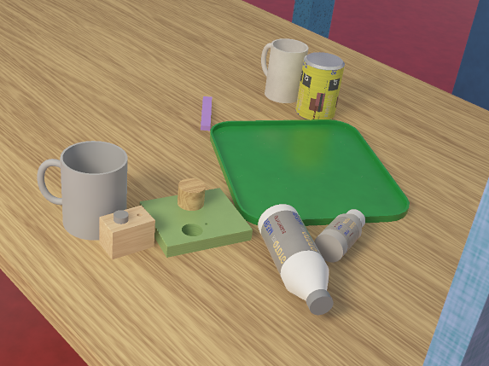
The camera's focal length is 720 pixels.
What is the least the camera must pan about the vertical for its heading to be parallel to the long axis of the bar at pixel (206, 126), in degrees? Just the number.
5
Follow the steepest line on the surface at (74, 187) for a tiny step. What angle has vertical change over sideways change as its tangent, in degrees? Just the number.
90
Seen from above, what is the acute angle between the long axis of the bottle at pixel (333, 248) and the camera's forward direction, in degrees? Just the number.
28
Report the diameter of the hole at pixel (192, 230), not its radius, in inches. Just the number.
1.2
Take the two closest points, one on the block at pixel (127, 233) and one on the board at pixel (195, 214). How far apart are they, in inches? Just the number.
0.3
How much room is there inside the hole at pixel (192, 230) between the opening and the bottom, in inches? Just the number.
0.7
